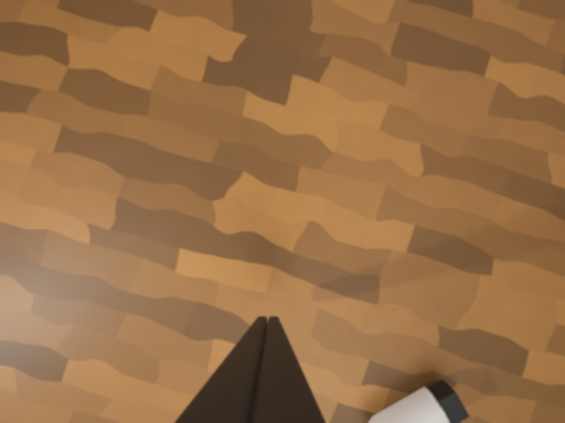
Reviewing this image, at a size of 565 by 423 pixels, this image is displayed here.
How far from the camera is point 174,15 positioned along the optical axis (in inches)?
6.54

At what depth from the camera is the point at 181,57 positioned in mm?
166

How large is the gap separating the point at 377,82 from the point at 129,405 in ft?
0.752

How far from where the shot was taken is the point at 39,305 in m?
0.166

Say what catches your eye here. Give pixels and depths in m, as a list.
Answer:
- plug (425, 407): 0.155 m

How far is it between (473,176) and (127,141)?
196 millimetres

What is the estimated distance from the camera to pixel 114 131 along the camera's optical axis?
166 millimetres

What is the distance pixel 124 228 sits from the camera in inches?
6.56

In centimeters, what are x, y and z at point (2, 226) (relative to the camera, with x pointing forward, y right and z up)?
(16.5, -15.5, -0.8)

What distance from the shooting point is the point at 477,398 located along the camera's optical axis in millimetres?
171

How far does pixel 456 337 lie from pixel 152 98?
218 millimetres

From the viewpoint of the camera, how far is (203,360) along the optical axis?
0.552ft

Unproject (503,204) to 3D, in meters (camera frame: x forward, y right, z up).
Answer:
(0.171, 0.126, 0.004)

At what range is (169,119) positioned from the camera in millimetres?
167

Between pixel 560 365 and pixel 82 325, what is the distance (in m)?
0.272
